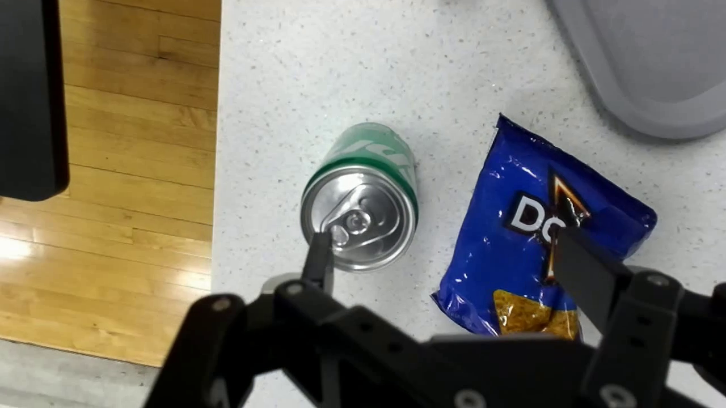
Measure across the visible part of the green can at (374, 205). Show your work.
Physical span ≈ 5.3 cm
Opposite edges: (319, 168), (414, 232)
Span in pixels = √((414 − 319)² + (232 − 168)²) = 115 px
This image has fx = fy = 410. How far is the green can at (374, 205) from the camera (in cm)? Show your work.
Distance from the camera = focal length × physical span / span in pixels = 410 × 5.3 / 115 = 18.9 cm
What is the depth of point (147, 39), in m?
1.122
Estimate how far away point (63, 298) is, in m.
1.429
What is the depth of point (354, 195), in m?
0.188
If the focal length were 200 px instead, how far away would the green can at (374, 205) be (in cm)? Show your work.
Distance from the camera = focal length × physical span / span in pixels = 200 × 5.3 / 115 = 9.2 cm
